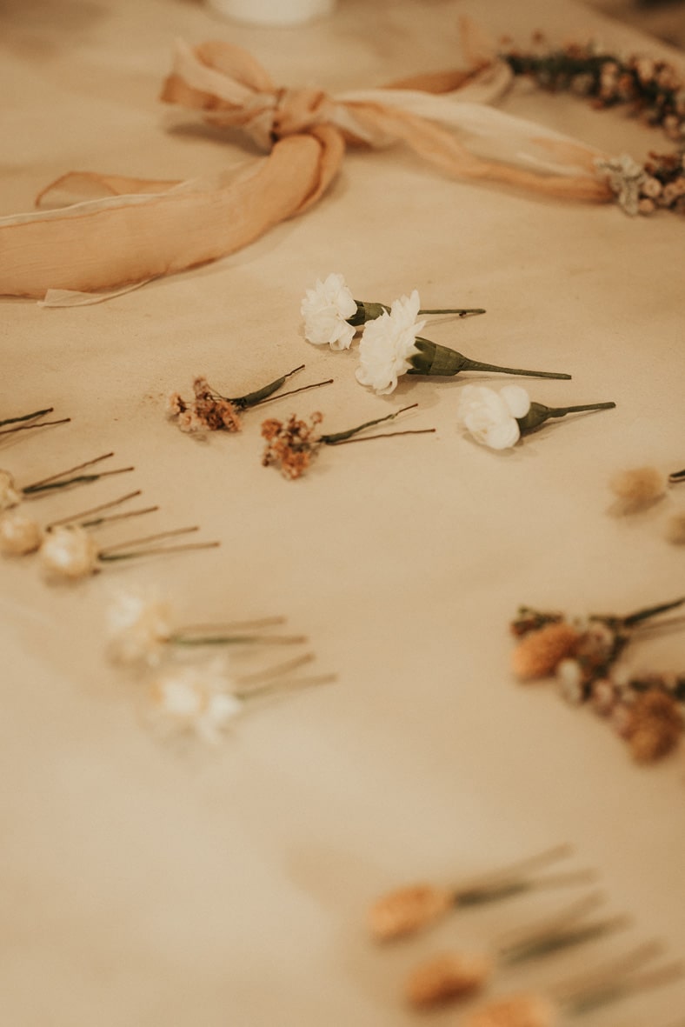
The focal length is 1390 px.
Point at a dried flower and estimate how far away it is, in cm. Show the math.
Position in the image: (414, 351)
Edge pixels: (361, 343), (570, 376)
Size in pixels = √((570 − 361)² + (376 − 343)²) = 212 px
Physical size ≈ 9.3 cm
Distance from the camera = focal length × physical size ÷ size in pixels = 1390 × 9.3 ÷ 212 = 61.0 cm
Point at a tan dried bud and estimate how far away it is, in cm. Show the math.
Position in the image: (408, 910)
Edge pixels: (369, 926), (453, 892)
Size in pixels = √((453 − 369)² + (926 − 892)²) = 91 px
Physical size ≈ 2.8 cm
Distance from the camera = focal length × physical size ÷ size in pixels = 1390 × 2.8 ÷ 91 = 42.8 cm
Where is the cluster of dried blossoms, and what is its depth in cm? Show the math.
Position in the image: (290, 443)
Edge pixels: (276, 465), (316, 410)
Size in pixels = √((316 − 276)² + (465 − 410)²) = 68 px
Physical size ≈ 2.8 cm
Distance from the camera = focal length × physical size ÷ size in pixels = 1390 × 2.8 ÷ 68 = 57.2 cm
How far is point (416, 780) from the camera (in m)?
0.476
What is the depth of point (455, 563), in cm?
54.7
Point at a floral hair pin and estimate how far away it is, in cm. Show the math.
Position in the image: (465, 895)
Edge pixels: (369, 923), (587, 872)
Size in pixels = √((587 − 369)² + (923 − 872)²) = 224 px
Physical size ≈ 7.0 cm
Distance from the camera = focal length × physical size ÷ size in pixels = 1390 × 7.0 ÷ 224 = 43.4 cm
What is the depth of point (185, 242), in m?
0.694
